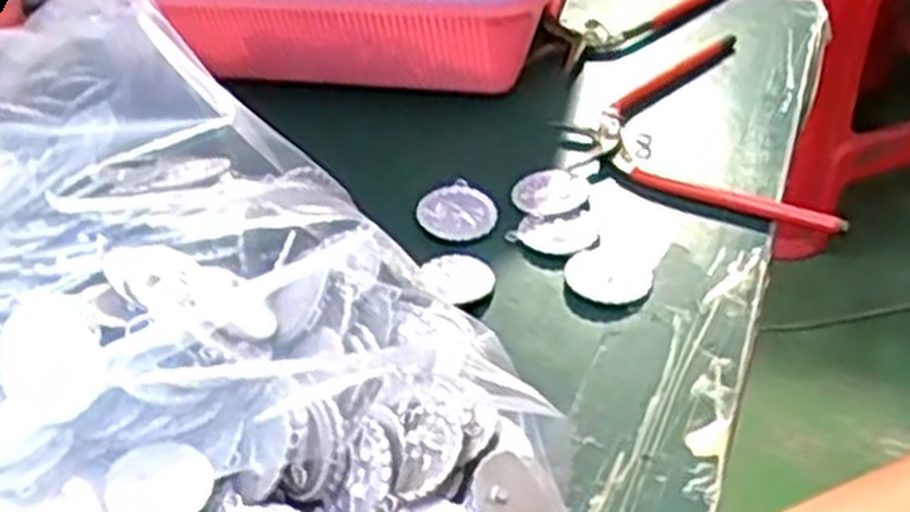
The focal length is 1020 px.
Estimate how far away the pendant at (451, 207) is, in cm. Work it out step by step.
Edge pixels: (414, 212), (498, 212)
True span parallel to the image plane ≈ 4.1 cm
Span in pixels = 498 − 414 = 84 px
Distance from the camera = focal length × true span / span in pixels = 1020 × 4.1 / 84 = 49.8 cm
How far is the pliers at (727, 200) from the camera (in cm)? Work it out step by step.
Edge pixels: (718, 38), (836, 235)
True span parallel to the image plane ≈ 11.8 cm
Span in pixels = √((836 − 718)² + (235 − 38)²) = 230 px
Distance from the camera = focal length × true span / span in pixels = 1020 × 11.8 / 230 = 52.3 cm
